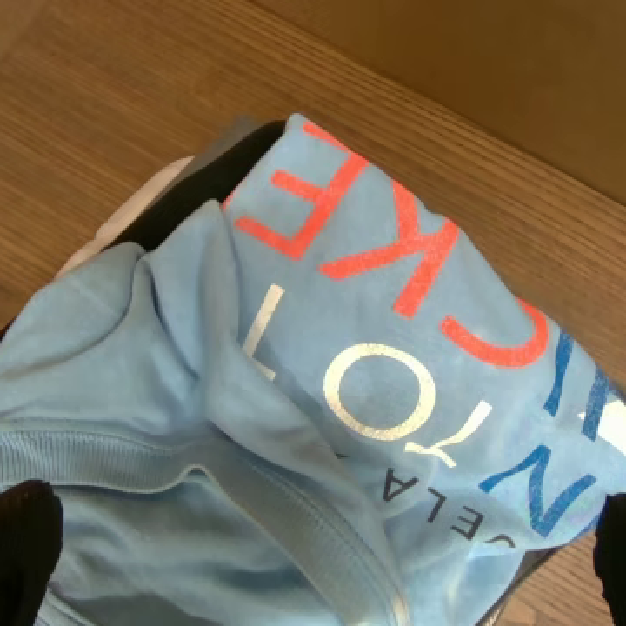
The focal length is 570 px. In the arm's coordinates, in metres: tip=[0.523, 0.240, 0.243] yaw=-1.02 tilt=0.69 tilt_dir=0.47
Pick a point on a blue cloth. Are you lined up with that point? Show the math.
Blue cloth: pixel (317, 426)
Going straight down, the gripper lands at: (310, 481)
Error right in the image ≈ 0.003 m
Error up in the image ≈ 0.018 m
Image right, in the arm's axes = (cos(yaw), sin(yaw)) = (cos(-1.02), sin(-1.02)) = (0.523, -0.852)
Image up, in the arm's axes = (-sin(yaw), cos(yaw)) = (0.852, 0.523)
Move = error right × image right + error up × image up = 0.003 × (0.523, -0.852) + 0.018 × (0.852, 0.523) = (0.017, 0.007) m
New position = tip + move = (0.523, 0.240) + (0.017, 0.007) = (0.540, 0.247) m
Distance to move = √(0.017² + 0.007²) = 0.018 m
Lined up (within 0.02 m)? 0.018 < 0.02, so yes
